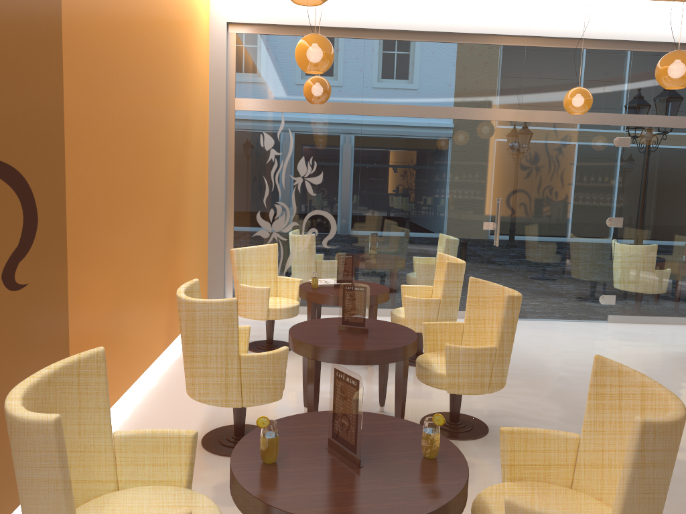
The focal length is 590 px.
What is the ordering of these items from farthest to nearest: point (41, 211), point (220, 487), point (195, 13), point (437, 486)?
point (195, 13)
point (220, 487)
point (41, 211)
point (437, 486)

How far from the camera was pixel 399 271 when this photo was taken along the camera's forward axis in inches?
296

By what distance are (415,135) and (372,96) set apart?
2.33 ft

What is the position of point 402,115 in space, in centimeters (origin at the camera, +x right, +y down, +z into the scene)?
(73, -173, 725)

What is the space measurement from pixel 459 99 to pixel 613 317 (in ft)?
11.2

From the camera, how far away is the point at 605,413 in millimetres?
2382

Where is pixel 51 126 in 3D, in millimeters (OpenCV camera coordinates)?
(-1491, -667, 3042)

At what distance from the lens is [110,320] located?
3.99m

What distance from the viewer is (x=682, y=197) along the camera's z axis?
7505 mm

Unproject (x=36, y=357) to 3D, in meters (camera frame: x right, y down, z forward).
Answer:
(-1.52, 0.50, 2.96)

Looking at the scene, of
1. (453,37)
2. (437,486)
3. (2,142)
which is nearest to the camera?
(437,486)

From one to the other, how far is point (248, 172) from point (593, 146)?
430 cm

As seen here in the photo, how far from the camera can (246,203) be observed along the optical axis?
24.1ft

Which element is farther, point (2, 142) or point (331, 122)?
point (331, 122)

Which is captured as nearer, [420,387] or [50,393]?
[50,393]

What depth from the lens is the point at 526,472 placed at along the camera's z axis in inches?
98.8

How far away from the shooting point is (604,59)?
7258 mm

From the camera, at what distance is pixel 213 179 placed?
720 centimetres

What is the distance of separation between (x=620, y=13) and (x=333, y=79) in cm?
352

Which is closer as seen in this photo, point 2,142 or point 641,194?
point 2,142

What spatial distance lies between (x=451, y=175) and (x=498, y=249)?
1.12m

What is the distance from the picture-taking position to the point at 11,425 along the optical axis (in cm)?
172

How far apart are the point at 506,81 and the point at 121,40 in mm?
4804
